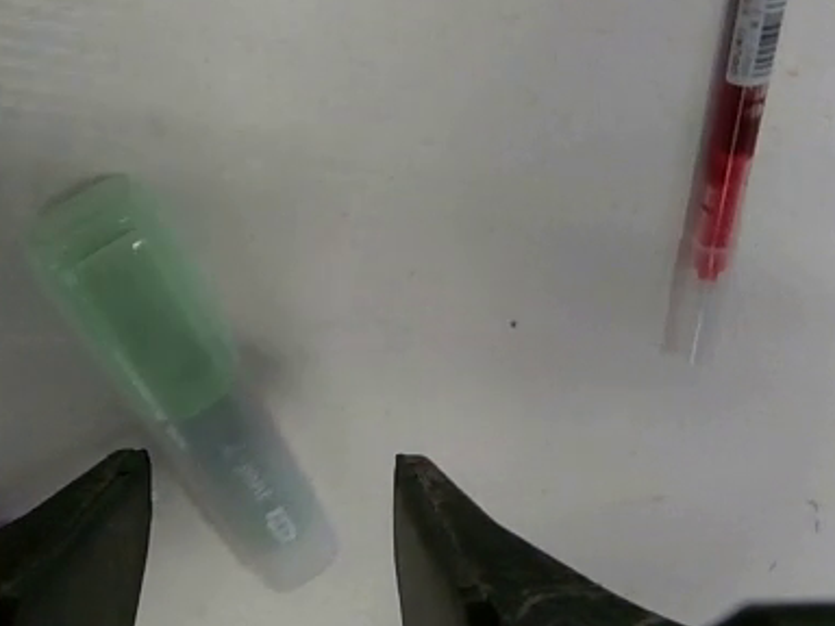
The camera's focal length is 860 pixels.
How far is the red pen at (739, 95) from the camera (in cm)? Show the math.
Real size ~ 1.2 cm
Endpoints: (711, 90), (764, 101)
Size in pixels = sqrt((764 - 711)**2 + (101 - 90)**2) = 54 px
Depth = focal length * real size / size in pixels = 860 * 1.2 / 54 = 19.1 cm
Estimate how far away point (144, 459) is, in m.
0.15
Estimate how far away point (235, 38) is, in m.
0.15
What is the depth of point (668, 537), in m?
0.33
